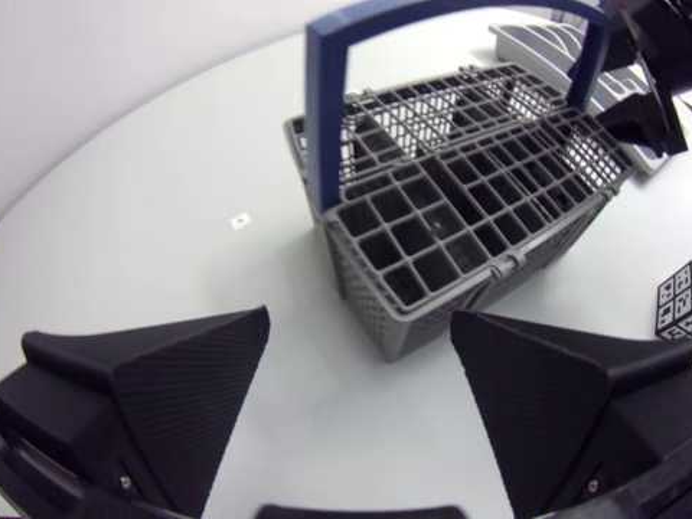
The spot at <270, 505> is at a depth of 18.5 cm.
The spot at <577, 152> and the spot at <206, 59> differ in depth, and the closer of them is the spot at <577, 152>.
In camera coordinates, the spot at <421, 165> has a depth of 17.1 cm.
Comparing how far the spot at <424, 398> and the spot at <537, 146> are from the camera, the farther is the spot at <424, 398>.
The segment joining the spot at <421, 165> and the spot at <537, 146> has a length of 8.7 cm.
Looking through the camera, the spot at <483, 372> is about 8.6 cm away.
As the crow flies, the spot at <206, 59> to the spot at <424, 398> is 61.8 cm.
